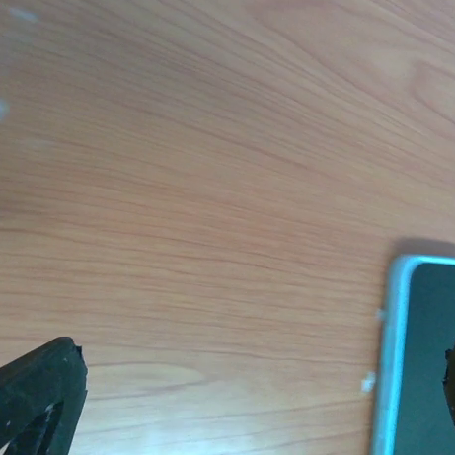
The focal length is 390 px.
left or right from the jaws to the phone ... Right
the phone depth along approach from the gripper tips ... 0.117 m
